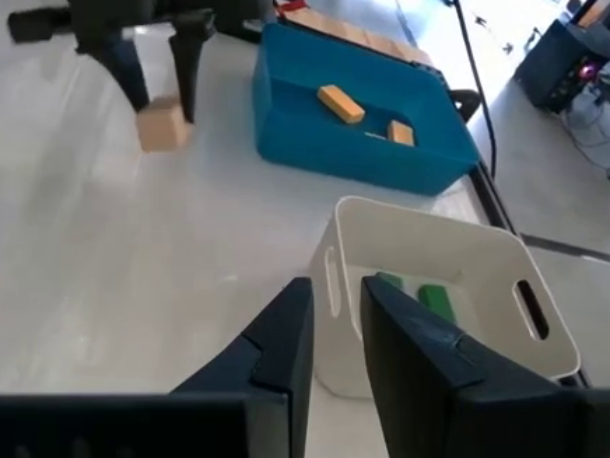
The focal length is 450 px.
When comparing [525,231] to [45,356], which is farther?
[525,231]

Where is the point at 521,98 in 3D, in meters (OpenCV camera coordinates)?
(1.485, -0.894, 3.109)

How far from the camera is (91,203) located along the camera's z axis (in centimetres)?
36.0

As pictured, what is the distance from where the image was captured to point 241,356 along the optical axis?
69 millimetres

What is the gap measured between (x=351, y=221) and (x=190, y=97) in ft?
0.52

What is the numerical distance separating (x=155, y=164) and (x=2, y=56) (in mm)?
185

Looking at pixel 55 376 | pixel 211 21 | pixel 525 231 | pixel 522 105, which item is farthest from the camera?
pixel 522 105

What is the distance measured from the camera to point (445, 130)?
1.868 feet

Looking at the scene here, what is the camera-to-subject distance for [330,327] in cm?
31.7

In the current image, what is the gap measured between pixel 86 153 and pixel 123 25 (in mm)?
130

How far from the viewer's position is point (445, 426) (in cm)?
6.2

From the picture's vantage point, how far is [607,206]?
2.58 meters

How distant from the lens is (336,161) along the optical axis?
478 millimetres

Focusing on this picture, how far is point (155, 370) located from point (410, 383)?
260 millimetres

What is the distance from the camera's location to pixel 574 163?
9.098 ft

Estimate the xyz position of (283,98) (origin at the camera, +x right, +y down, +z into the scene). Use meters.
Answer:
(-0.027, -0.161, 0.562)

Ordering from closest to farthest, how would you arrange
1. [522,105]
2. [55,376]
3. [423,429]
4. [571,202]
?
1. [423,429]
2. [55,376]
3. [571,202]
4. [522,105]

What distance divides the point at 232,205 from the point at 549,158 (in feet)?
9.04

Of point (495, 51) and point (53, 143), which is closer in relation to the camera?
point (53, 143)

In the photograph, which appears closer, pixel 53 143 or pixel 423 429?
pixel 423 429

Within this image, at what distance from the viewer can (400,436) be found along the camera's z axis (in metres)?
0.08

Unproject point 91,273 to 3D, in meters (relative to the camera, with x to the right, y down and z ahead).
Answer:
(-0.152, 0.032, 0.323)

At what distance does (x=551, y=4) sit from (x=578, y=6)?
338 millimetres
